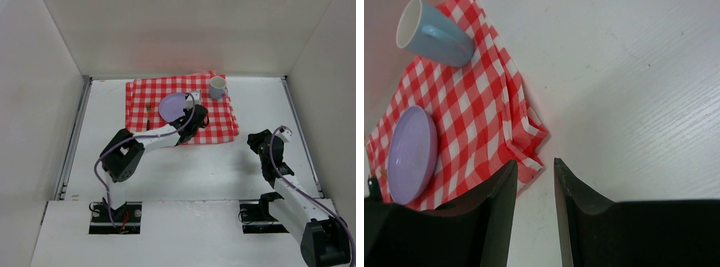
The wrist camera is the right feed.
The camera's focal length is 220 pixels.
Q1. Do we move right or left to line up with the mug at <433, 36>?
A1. left

